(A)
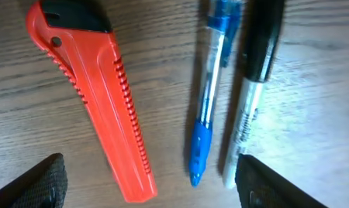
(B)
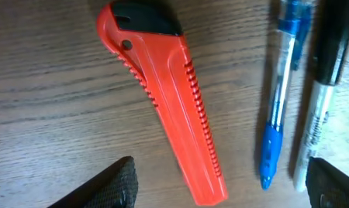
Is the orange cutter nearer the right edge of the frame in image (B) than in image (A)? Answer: Yes.
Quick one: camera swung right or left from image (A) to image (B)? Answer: Left.
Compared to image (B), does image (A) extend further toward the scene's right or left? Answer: Right.
